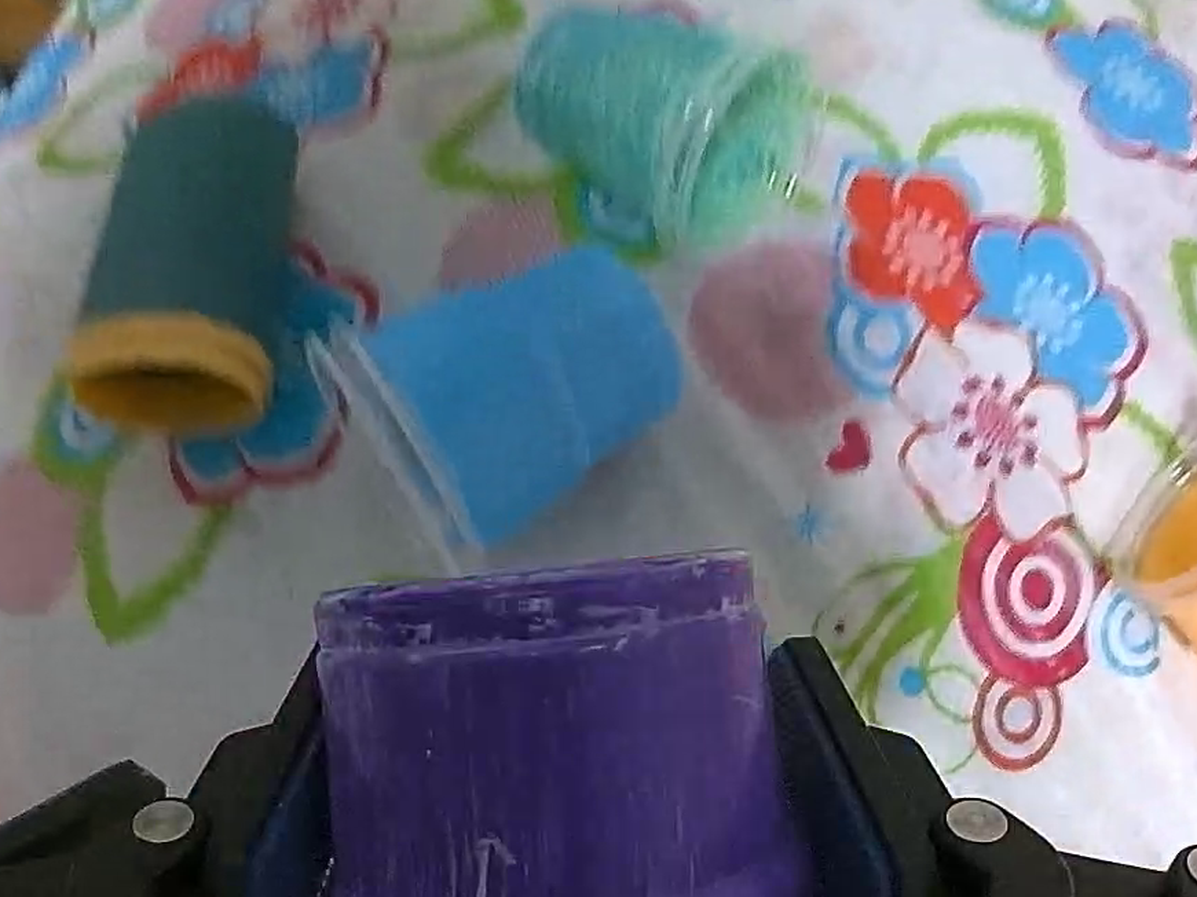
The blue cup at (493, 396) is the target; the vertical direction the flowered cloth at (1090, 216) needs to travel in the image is down.
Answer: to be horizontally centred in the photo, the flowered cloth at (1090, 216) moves left.
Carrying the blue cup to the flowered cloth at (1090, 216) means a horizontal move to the right in the frame.
